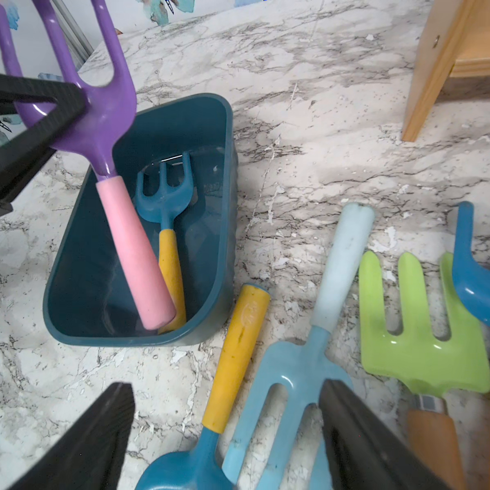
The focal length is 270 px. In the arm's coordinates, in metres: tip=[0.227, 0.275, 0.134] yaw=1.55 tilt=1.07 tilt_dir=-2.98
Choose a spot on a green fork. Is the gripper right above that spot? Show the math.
Green fork: pixel (435, 364)
Spot straight below the gripper: (276, 418)
Offset right in the picture ≈ 0.105 m
Offset up in the picture ≈ 0.026 m
Picture right, in the arm's axes = (cos(yaw), sin(yaw)) = (cos(1.55), sin(1.55)) = (0.021, 1.000)
Picture up, in the arm's axes = (-sin(yaw), cos(yaw)) = (-1.000, 0.021)
Move = offset right * picture right + offset up * picture up = 0.105 * (0.021, 1.000) + 0.026 * (-1.000, 0.021) = (-0.024, 0.106) m
Target = tip + move = (0.227, 0.275) + (-0.024, 0.106) = (0.203, 0.381) m
Distance to move = sqrt((-0.024)^2 + 0.106^2) = 0.109 m
Lined up (within 0.02 m)? 0.109 >= 0.02, so no
